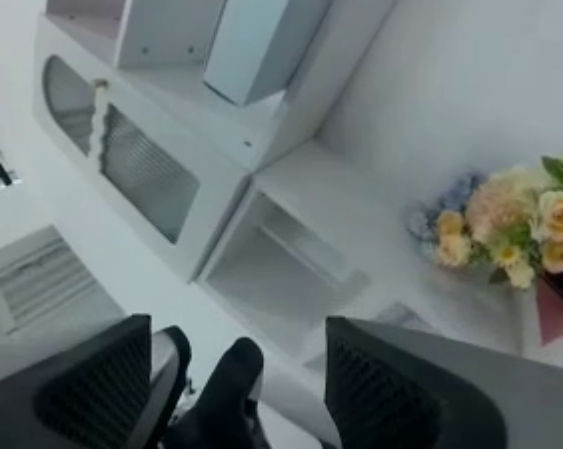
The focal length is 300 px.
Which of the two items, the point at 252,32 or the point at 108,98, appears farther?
the point at 108,98

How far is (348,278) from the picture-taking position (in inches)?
28.85

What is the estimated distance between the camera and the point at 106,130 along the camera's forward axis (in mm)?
517

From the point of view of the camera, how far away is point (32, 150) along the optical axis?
1377 millimetres

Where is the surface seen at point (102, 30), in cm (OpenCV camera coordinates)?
(-41.4, -44.1, 53.4)

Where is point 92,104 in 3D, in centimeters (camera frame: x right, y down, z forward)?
(-38.2, -23.3, 50.6)

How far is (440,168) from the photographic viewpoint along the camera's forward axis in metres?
0.525

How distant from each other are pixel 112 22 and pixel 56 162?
99.4 centimetres

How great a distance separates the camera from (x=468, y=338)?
1.294 feet

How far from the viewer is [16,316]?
2083 millimetres

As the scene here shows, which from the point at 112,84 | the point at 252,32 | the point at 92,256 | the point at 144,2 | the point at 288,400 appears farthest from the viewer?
the point at 92,256

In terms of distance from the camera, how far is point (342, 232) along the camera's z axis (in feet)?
1.392

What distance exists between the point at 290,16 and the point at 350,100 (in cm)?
33.5

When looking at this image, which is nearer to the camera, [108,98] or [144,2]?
[144,2]

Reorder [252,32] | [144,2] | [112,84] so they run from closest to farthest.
1. [252,32]
2. [144,2]
3. [112,84]

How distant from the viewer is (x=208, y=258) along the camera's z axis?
1.818 feet

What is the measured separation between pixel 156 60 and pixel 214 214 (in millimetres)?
341

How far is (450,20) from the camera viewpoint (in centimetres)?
39.6

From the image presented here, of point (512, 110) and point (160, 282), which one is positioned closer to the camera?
point (512, 110)

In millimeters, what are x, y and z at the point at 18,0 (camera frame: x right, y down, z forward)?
(-1289, -1055, 894)

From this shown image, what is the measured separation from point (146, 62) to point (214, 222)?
34.2 centimetres

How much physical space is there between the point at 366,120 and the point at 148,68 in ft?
1.427

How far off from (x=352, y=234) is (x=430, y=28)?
36.6cm
